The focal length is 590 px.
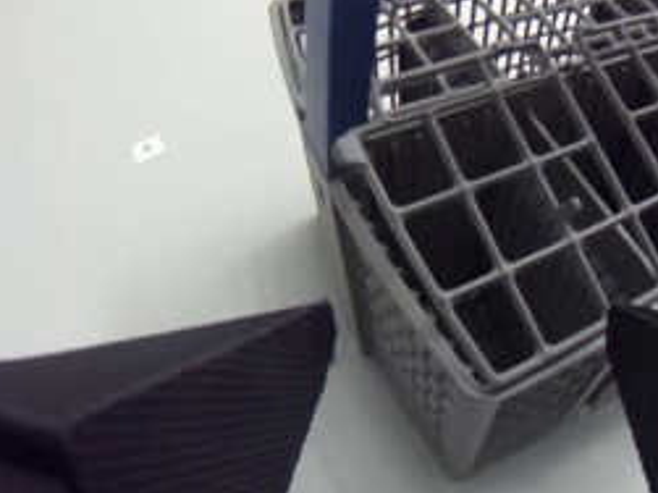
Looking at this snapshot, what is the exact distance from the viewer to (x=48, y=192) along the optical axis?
12.38 inches

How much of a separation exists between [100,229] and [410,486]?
0.196 m

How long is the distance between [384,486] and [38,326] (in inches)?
7.04

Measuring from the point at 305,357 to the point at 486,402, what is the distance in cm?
4.4

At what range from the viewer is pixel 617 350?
0.100 metres

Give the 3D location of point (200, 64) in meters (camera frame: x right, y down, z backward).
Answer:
(-0.085, -0.111, -0.359)

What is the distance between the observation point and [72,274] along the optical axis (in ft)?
0.930

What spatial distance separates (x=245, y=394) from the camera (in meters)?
0.083

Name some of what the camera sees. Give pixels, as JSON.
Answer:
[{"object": "cutlery basket", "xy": [654, 137]}]

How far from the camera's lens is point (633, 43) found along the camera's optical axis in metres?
0.157

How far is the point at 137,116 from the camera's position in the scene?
13.37 inches

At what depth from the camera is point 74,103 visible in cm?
35.3

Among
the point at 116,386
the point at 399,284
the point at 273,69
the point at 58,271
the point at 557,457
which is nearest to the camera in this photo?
the point at 116,386

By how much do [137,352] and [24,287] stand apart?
0.248 metres

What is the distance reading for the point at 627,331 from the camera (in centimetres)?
9.4

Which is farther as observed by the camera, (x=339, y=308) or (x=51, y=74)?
(x=51, y=74)

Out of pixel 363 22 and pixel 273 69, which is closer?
pixel 363 22

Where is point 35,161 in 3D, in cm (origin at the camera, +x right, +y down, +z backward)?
(-18.1, -4.5, -32.9)
